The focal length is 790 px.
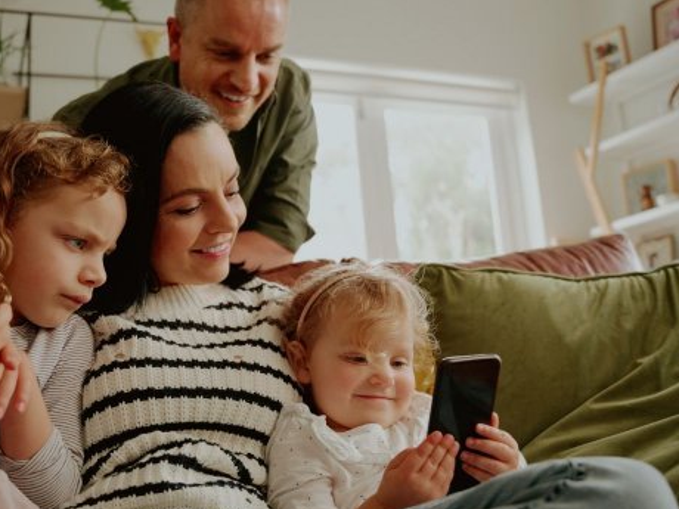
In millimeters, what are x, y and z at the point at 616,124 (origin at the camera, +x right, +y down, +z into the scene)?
(1516, -714, 4386)

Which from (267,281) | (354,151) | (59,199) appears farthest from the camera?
(354,151)

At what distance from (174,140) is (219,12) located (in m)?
0.68

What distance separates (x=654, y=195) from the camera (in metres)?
4.11

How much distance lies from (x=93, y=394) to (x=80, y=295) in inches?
5.3

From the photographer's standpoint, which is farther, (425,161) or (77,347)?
(425,161)

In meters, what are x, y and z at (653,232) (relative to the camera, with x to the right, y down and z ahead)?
(1.61, -0.11, 4.13)

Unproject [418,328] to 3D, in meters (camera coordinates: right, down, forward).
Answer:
(0.12, 0.12, 1.26)

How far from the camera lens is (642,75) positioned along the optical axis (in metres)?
4.06

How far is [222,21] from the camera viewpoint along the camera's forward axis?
1.70 meters

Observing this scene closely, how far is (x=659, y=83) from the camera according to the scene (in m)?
4.12

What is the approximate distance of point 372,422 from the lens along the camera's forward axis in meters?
1.09

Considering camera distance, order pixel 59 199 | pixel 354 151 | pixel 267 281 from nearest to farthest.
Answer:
pixel 59 199 < pixel 267 281 < pixel 354 151

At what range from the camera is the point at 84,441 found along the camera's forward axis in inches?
39.8

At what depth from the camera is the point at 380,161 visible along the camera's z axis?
4.02 metres

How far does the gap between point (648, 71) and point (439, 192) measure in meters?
1.19

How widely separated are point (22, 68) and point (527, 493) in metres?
2.89

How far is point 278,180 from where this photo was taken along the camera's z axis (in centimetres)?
196

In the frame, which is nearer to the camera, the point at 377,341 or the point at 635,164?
the point at 377,341

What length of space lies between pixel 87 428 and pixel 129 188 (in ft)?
1.09

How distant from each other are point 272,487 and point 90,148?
0.51 meters

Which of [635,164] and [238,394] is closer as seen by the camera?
[238,394]

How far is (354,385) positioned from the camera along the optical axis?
43.1 inches
